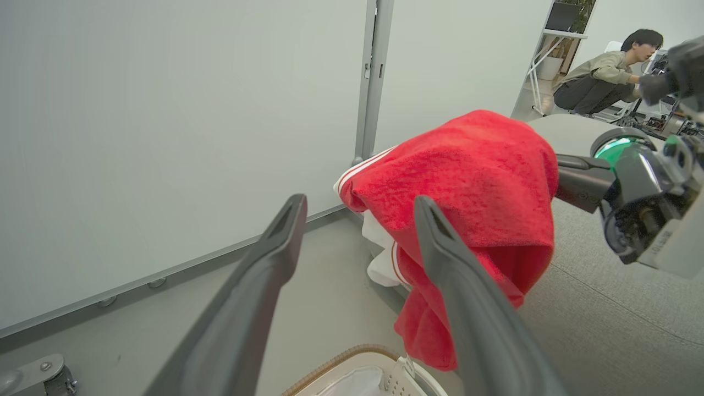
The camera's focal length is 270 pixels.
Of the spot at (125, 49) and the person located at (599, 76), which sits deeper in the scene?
The person located at (599, 76)
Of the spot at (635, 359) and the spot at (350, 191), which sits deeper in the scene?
The spot at (635, 359)
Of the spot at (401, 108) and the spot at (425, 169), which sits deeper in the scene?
The spot at (401, 108)
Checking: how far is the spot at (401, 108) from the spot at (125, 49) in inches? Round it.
27 inches
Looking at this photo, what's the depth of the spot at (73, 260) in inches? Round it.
19 inches
